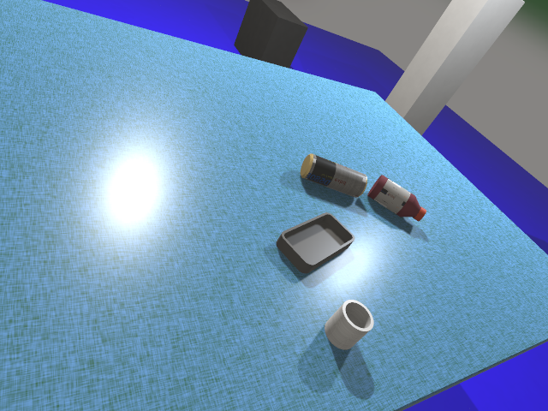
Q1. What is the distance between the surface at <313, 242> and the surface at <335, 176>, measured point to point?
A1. 0.184 metres

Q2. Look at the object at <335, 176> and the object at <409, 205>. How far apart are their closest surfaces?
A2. 0.027 metres

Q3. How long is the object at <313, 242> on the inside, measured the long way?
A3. 0.135 metres

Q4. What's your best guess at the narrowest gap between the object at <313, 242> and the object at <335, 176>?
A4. 0.100 metres

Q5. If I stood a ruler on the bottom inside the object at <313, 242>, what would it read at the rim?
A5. 0.017 metres

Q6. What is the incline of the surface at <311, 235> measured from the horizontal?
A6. 0 degrees

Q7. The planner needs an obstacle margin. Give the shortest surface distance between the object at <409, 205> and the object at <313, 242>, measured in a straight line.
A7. 0.170 metres

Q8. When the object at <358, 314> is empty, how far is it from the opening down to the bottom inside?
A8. 0.041 metres

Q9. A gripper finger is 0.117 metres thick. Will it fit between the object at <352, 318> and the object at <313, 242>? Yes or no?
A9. no

